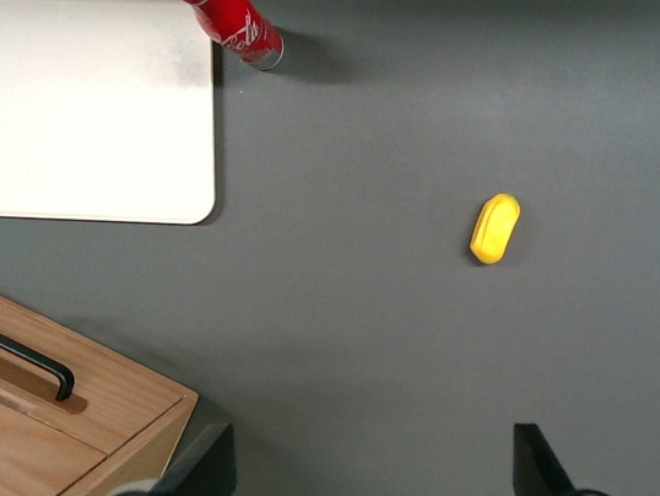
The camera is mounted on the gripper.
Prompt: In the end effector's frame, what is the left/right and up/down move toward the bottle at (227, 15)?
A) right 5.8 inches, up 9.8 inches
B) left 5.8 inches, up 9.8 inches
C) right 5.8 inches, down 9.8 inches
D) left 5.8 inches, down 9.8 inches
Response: B

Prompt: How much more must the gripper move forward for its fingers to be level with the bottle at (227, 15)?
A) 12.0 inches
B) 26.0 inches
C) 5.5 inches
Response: A

